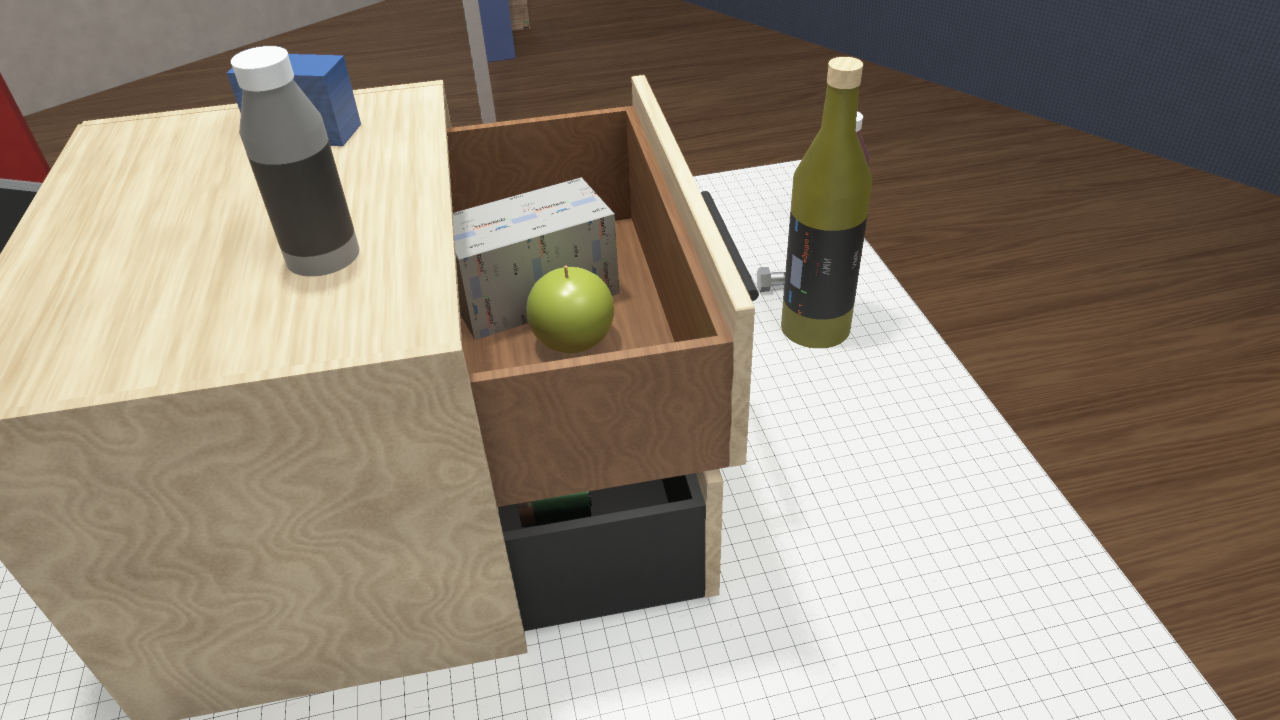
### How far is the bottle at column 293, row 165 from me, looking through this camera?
It's about 523 mm away.

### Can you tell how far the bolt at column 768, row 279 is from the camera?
The bolt at column 768, row 279 sits about 1045 mm away.

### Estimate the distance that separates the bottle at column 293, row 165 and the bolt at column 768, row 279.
Around 627 mm, point to point.

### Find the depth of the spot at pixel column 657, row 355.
Looks like 562 mm.

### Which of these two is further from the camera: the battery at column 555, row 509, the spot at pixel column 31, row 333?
My answer is the battery at column 555, row 509.

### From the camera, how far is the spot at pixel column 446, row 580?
The spot at pixel column 446, row 580 sits about 641 mm away.

